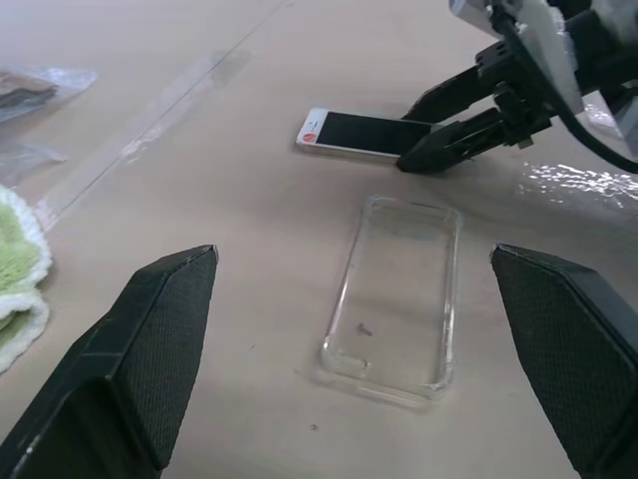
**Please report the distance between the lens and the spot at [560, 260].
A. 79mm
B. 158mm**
A.

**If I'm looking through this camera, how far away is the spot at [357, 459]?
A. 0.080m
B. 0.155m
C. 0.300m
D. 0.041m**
B.

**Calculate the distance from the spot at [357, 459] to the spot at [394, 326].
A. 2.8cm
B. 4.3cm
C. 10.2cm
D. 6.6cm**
D.

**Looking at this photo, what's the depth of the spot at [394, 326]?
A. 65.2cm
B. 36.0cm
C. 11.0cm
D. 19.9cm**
D.

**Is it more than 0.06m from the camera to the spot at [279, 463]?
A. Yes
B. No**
A.

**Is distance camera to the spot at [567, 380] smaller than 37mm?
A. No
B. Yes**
A.

